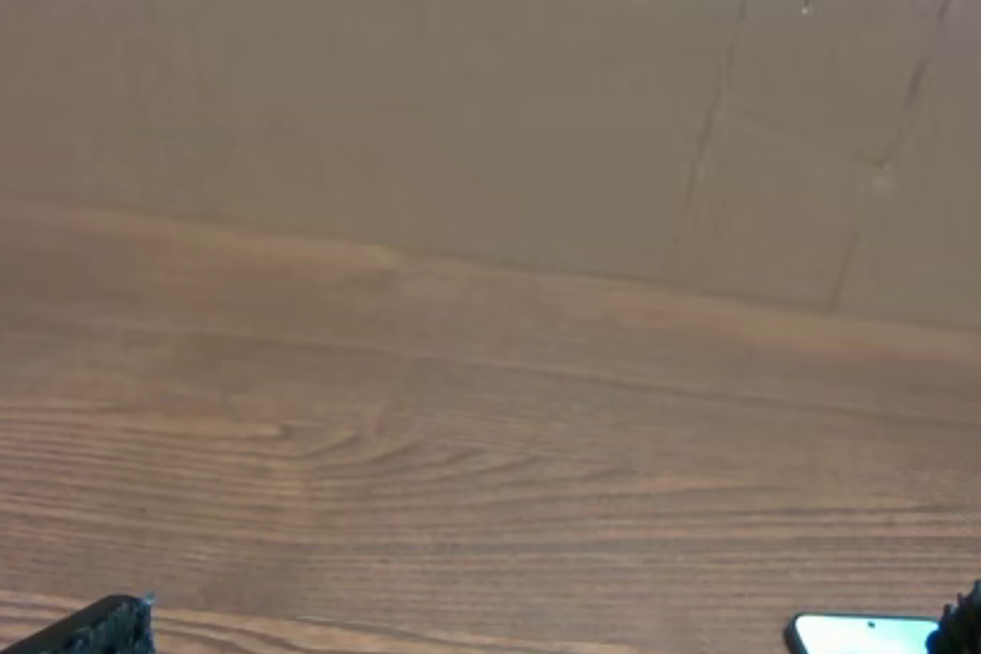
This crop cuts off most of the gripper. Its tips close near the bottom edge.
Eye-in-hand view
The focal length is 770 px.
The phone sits 0.271 m from the gripper's fingertips.
